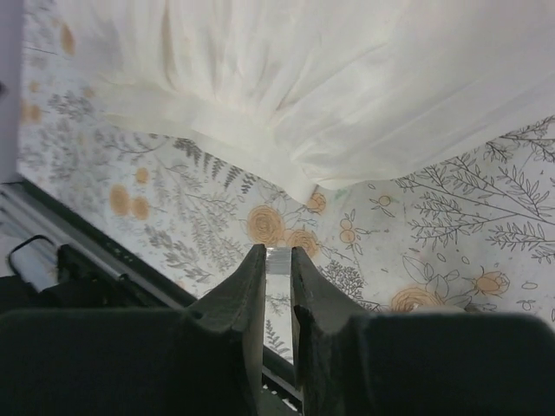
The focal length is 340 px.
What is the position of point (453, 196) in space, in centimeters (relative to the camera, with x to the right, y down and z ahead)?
(12.0, -1.1, 23.3)

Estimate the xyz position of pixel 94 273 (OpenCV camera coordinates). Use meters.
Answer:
(-0.248, 0.082, 0.450)

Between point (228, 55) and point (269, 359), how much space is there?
0.930 feet

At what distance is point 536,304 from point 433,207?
8.8 cm

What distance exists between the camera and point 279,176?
11.02 inches

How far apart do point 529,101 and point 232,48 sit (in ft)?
0.668

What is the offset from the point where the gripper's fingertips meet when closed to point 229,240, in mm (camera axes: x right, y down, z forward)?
(-50, 10, 190)

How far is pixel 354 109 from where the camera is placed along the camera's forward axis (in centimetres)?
22.7

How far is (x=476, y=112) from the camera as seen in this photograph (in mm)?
200

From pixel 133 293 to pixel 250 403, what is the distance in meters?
0.395

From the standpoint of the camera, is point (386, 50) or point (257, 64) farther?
point (257, 64)

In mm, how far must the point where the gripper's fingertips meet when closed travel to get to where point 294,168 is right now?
126

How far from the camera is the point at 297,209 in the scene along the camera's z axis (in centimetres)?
29.6

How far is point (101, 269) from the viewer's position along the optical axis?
1.476ft

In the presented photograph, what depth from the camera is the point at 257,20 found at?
25.3cm

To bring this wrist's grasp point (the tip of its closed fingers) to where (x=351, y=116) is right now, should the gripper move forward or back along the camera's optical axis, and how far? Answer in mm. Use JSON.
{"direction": "forward", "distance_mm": 78}

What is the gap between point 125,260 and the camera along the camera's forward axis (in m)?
0.439

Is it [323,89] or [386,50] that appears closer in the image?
[386,50]

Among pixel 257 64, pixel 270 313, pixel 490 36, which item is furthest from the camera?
pixel 270 313

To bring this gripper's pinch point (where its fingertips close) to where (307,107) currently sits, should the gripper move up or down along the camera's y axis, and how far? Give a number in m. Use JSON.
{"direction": "up", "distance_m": 0.091}

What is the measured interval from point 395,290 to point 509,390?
247mm

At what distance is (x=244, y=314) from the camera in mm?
76

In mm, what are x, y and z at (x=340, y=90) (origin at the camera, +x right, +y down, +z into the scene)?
(40, -81, 227)

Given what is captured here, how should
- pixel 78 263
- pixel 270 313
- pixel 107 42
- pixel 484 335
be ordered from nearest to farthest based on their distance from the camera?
pixel 484 335 → pixel 270 313 → pixel 107 42 → pixel 78 263

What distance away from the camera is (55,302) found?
0.397 metres

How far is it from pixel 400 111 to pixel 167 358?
218 millimetres

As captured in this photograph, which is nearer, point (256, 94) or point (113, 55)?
point (256, 94)
